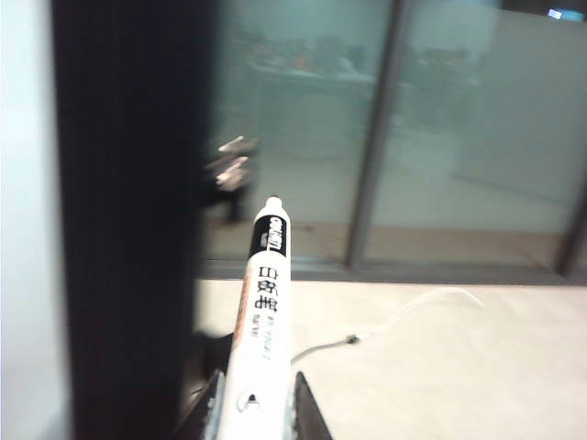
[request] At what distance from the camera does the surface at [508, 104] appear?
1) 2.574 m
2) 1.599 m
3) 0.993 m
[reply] 2)
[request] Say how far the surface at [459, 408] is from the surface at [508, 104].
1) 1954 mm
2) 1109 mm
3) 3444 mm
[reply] 2)
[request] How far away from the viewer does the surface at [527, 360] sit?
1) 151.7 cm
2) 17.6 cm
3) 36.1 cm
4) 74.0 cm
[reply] 1)
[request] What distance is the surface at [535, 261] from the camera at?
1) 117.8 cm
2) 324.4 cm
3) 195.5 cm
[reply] 3)
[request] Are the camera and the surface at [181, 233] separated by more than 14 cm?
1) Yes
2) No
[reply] 2)
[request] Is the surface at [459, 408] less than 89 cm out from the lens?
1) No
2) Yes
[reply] 1)
